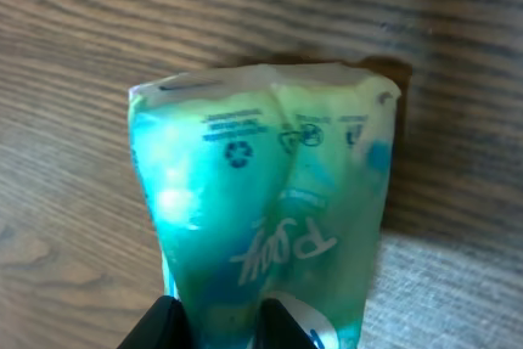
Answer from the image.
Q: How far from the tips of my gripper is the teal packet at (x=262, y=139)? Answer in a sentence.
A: The teal packet at (x=262, y=139) is located 4.8 cm from the end effector's fingertips.
